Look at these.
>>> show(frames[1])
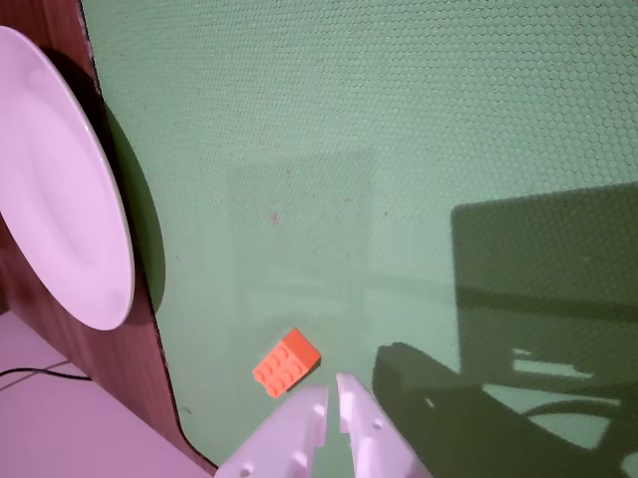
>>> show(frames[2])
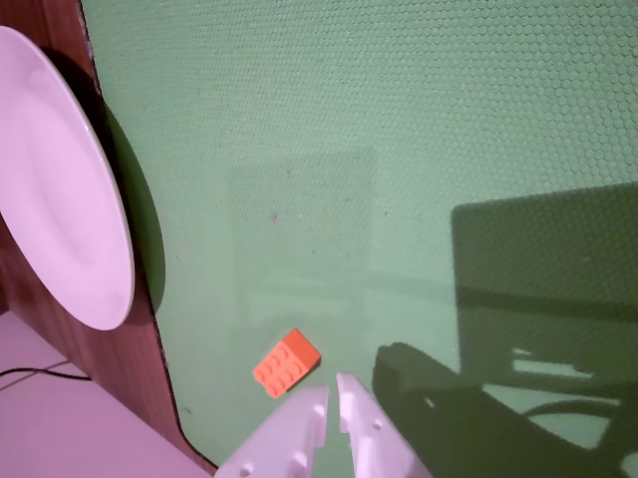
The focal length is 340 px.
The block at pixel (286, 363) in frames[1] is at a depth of 15.2 cm.
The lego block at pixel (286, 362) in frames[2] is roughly 1.8 cm across.
